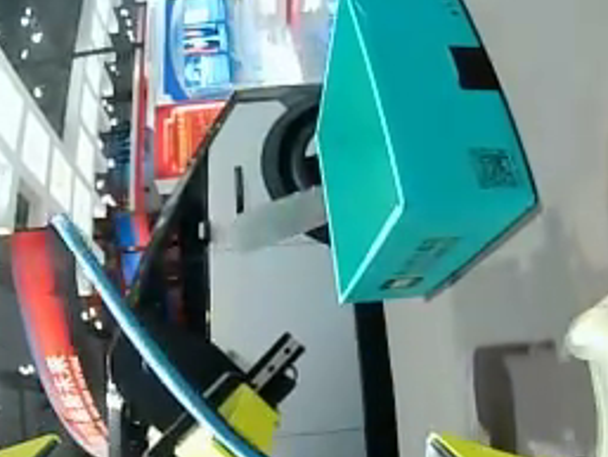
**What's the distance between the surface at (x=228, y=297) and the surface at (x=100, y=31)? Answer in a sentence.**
It comes to 6.85 meters.

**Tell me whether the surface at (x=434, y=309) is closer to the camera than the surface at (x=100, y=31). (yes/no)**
Yes.

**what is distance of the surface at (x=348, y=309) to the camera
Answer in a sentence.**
It's roughly 2.83 meters from the lens.

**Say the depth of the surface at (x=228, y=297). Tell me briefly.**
2.75 meters from the camera.

